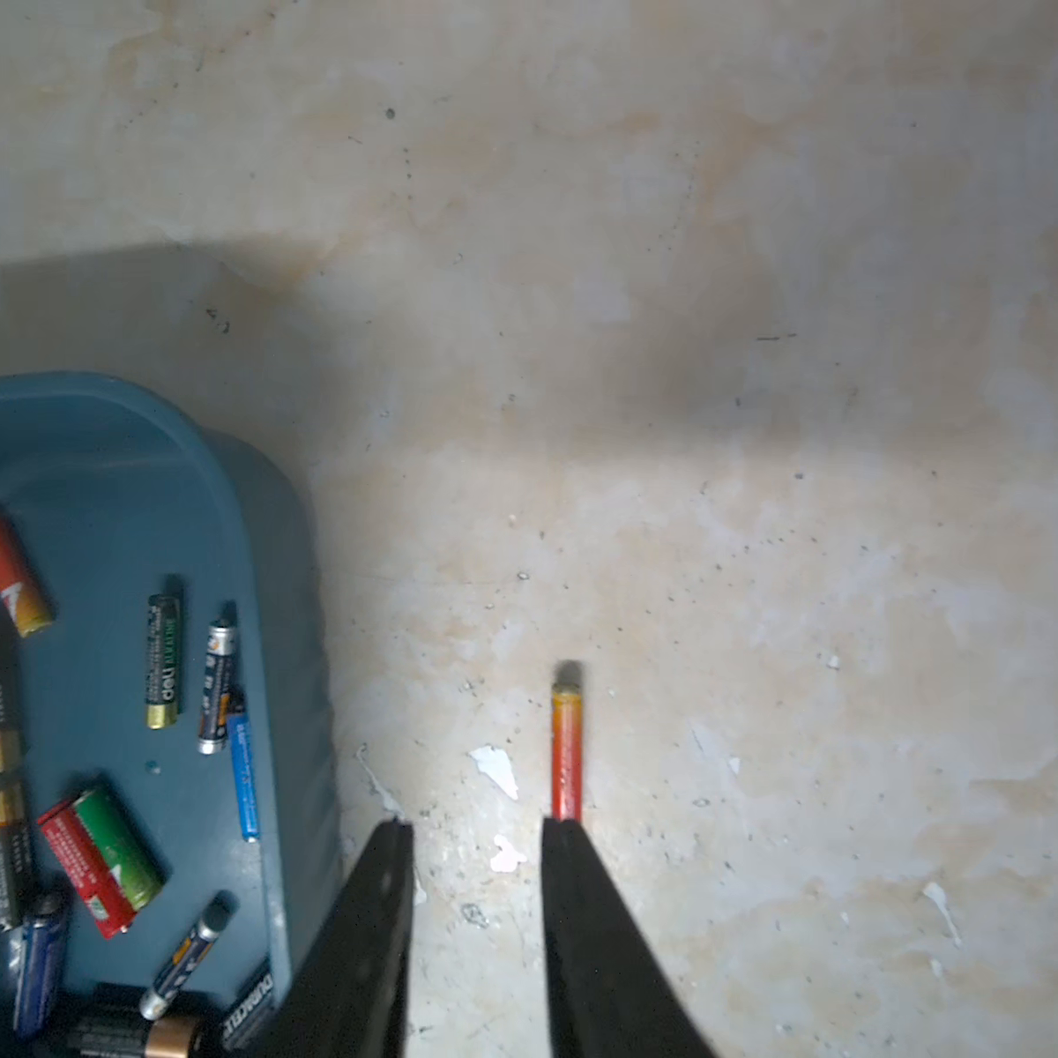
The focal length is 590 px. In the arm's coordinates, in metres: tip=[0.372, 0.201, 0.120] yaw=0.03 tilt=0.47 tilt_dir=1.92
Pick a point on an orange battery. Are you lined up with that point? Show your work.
Orange battery: at (566, 746)
Where the gripper would land: (501, 676)
Error right in the picture: about 0.021 m
Error up in the picture: about -0.018 m
Picture right, in the arm's axes = (cos(yaw), sin(yaw)) = (cos(0.03), sin(0.03)) = (1.000, 0.030)
Picture up, in the arm's axes = (-sin(yaw), cos(yaw)) = (-0.030, 1.000)
Move = error right * picture right + error up * picture up = 0.021 * (1.000, 0.030) + (-0.018) * (-0.030, 1.000) = (0.022, -0.017) m
New position = tip + move = (0.372, 0.201) + (0.022, -0.017) = (0.394, 0.184) m
Length of the move = sqrt(0.022^2 + (-0.017)^2) = 0.028 m
Lined up (within 0.02 m)? 0.028 >= 0.02, so no
